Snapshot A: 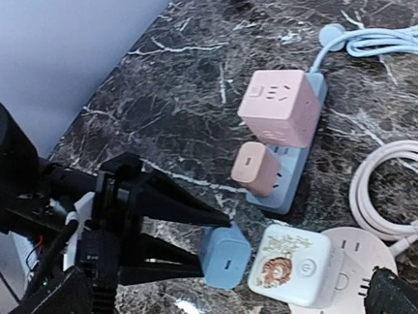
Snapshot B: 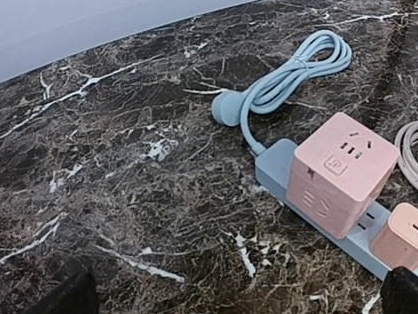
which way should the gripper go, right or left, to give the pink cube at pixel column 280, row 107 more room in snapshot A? Left.
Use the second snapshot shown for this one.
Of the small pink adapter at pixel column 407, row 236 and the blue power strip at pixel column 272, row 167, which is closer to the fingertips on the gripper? The small pink adapter.
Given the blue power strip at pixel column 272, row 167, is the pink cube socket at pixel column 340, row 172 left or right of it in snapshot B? Right.
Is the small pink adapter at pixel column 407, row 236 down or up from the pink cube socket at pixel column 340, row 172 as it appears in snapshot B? Down.
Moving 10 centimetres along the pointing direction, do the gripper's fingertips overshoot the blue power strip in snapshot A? Nope.
